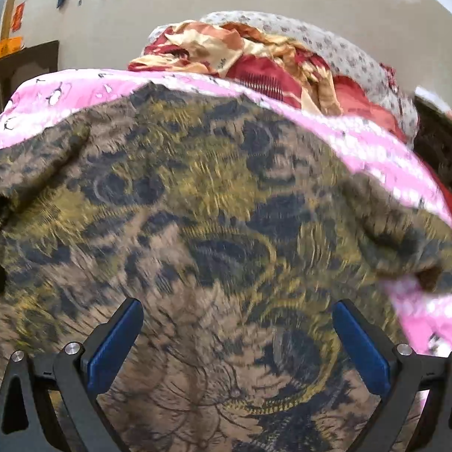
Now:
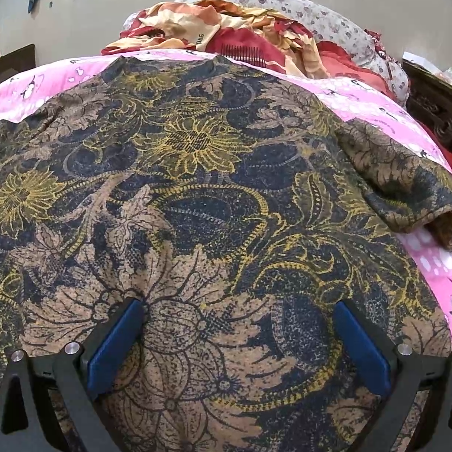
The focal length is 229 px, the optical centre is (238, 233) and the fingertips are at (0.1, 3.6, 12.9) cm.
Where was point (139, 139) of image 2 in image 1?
[166, 175]
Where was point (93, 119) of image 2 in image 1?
[122, 143]
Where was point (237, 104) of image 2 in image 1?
[256, 150]
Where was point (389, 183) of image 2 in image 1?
[383, 235]
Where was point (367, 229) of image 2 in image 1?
[357, 277]
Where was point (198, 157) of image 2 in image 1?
[220, 202]
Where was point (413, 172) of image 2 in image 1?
[404, 229]
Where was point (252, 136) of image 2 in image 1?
[267, 185]
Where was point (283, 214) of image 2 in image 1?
[288, 262]
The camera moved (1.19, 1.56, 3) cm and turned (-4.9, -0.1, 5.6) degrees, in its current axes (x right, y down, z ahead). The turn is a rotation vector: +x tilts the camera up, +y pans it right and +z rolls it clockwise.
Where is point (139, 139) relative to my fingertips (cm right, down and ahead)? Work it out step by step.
Same point in image 1: (166, 175)
Lens distortion: too large to triangulate
Depth ≈ 18.0 cm
Right of the camera ≈ -8.9 cm
Down from the camera ≈ -8.4 cm
Offset = (right, down, depth) - fingertips = (-8.9, -8.4, 18.0) - (0.1, 3.6, 12.9) = (-9.0, -12.0, 5.1) cm
Would closing now pinch that exact spot? no
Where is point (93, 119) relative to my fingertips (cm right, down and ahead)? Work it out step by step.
Same point in image 1: (122, 143)
Lens distortion: too large to triangulate
Depth ≈ 19.5 cm
Right of the camera ≈ -16.2 cm
Down from the camera ≈ -12.8 cm
Offset = (right, down, depth) - fingertips = (-16.2, -12.8, 19.5) - (0.1, 3.6, 12.9) = (-16.3, -16.4, 6.6) cm
Would closing now pinch that exact spot? no
